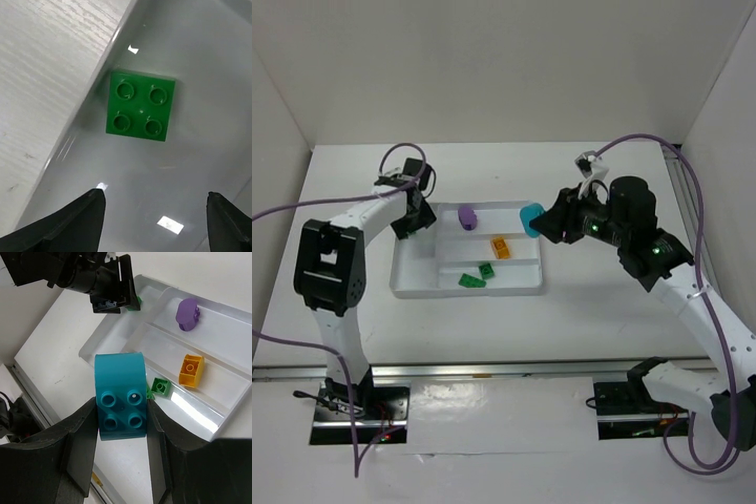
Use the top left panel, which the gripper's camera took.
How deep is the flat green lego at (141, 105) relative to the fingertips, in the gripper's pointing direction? roughly 0.036 m
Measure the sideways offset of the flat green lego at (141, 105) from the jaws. left by 0.006 m
